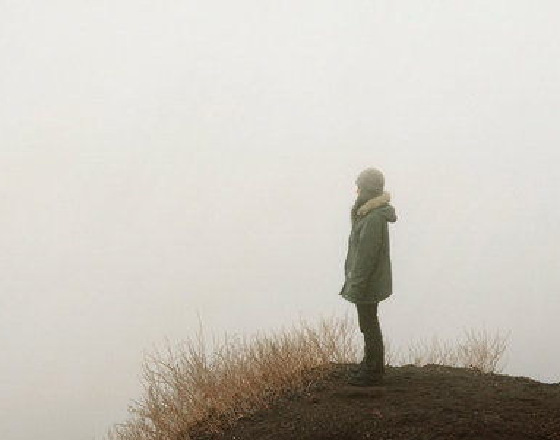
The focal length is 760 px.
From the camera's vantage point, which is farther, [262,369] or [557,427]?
[262,369]

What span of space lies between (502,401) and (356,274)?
72.8 inches

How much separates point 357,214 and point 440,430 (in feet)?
8.02

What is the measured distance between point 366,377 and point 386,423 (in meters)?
1.18

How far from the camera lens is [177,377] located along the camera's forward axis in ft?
28.1

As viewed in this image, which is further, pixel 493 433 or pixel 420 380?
pixel 420 380

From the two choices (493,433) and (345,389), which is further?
(345,389)

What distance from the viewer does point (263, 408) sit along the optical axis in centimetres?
810

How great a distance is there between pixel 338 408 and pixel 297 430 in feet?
1.80

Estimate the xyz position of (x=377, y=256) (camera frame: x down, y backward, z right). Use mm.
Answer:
(376, -7838, 993)

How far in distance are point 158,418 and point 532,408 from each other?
3759 millimetres

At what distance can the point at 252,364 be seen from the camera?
864 centimetres

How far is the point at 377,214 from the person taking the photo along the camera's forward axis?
7.89 m

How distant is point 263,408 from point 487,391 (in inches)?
90.6

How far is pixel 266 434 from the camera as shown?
7247 millimetres

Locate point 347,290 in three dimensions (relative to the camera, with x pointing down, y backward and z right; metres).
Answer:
(0.72, -7.87, 0.68)

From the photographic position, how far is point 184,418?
8103mm

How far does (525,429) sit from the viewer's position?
662 cm

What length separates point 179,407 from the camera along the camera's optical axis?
27.2 feet

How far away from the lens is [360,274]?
306 inches

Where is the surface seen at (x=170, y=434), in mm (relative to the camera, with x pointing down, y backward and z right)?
(2243, -7930, -1145)
